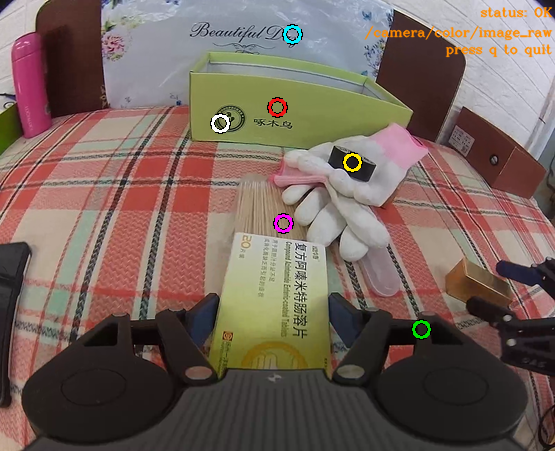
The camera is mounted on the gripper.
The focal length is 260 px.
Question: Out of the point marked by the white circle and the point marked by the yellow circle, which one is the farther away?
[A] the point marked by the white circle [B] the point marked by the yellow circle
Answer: [A] the point marked by the white circle

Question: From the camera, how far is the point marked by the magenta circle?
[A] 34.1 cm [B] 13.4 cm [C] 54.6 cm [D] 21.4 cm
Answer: [D] 21.4 cm

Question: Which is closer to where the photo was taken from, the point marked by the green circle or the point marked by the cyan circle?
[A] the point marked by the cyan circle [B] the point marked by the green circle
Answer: [B] the point marked by the green circle

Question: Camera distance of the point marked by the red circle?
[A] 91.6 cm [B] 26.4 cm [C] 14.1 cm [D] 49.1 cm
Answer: [B] 26.4 cm

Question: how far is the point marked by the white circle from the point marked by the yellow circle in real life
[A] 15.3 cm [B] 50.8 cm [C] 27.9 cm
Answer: [A] 15.3 cm

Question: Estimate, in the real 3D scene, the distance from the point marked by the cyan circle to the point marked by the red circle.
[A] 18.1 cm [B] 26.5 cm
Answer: [A] 18.1 cm

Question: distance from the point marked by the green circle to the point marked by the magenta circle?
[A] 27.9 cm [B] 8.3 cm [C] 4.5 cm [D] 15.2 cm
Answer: [D] 15.2 cm

